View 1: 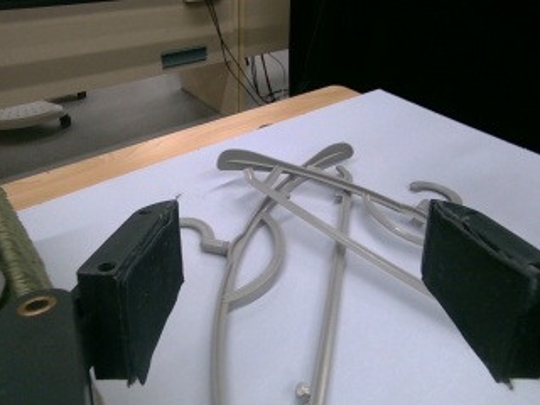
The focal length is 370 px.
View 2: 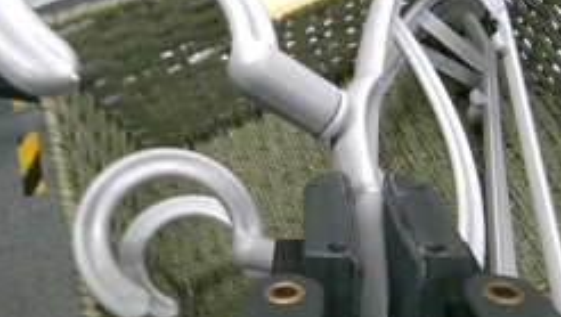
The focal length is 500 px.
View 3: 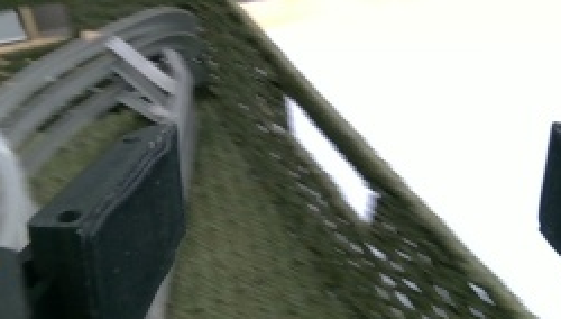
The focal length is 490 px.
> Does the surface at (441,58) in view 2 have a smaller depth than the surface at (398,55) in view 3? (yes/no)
yes
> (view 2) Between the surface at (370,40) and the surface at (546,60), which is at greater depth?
the surface at (546,60)
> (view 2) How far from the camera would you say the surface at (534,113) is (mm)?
295 millimetres
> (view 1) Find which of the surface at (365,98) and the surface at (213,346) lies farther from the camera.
the surface at (365,98)
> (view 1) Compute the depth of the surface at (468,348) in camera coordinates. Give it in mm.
286 millimetres
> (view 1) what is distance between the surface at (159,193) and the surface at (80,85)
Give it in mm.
1130 millimetres
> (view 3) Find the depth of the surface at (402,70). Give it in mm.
445 millimetres
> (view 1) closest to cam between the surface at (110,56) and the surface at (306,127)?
the surface at (306,127)
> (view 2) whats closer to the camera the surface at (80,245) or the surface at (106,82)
the surface at (80,245)
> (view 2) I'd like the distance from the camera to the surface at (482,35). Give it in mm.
281 millimetres
